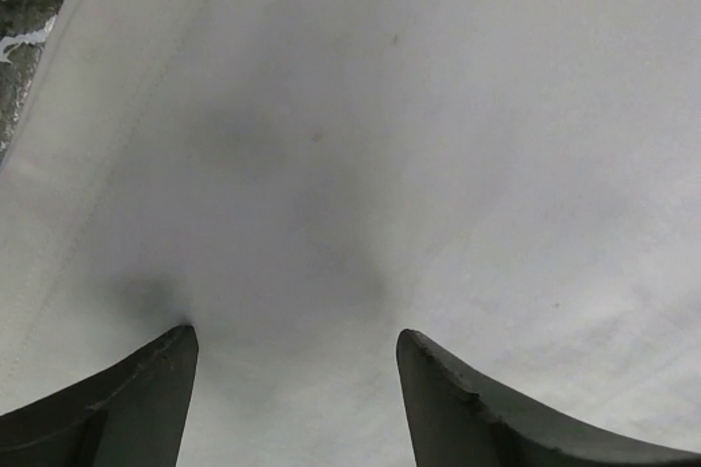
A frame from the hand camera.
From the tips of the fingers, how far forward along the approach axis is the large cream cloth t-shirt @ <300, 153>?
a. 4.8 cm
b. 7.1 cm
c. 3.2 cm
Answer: c. 3.2 cm
